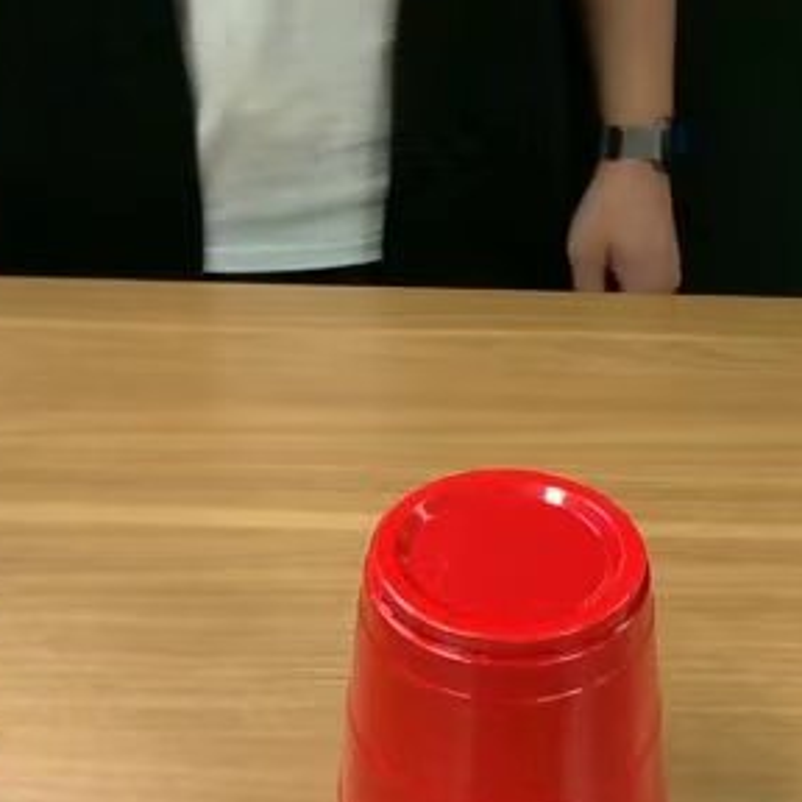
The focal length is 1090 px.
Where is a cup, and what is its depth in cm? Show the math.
Location: (502, 786)
Edges: (349, 690), (655, 690)
Size in pixels = 655 − 349 = 306 px
Actual size ≈ 6.7 cm
Depth = focal length × actual size / size in pixels = 1090 × 6.7 / 306 = 23.9 cm
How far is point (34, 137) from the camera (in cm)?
68.0
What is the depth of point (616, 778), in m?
0.229
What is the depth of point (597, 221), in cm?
69.2
